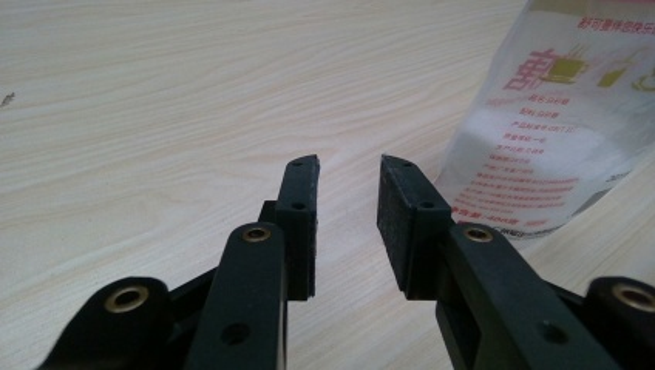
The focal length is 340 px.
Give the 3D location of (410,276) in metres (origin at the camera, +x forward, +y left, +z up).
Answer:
(0.086, -0.021, -0.023)

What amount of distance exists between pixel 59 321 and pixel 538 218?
24.0 cm

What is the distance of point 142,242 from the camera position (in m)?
0.183

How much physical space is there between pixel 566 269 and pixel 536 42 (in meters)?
0.164

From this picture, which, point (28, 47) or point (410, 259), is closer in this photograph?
point (410, 259)

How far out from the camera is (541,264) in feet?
0.680

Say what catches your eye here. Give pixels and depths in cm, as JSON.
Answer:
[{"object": "pouch", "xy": [541, 139], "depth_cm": 13.2}]

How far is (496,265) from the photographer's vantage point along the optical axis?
0.064 metres

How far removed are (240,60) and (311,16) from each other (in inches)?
4.77

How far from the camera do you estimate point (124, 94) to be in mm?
254

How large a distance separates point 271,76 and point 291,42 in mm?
64

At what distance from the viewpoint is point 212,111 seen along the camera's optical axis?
25.5 centimetres

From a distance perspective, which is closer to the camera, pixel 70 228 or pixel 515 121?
pixel 515 121

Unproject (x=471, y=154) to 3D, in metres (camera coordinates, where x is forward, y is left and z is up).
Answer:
(0.144, -0.062, 0.013)

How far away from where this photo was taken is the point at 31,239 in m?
0.176

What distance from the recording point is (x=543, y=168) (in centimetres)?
14.4

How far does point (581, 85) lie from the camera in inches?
4.49

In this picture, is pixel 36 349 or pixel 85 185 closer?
pixel 36 349
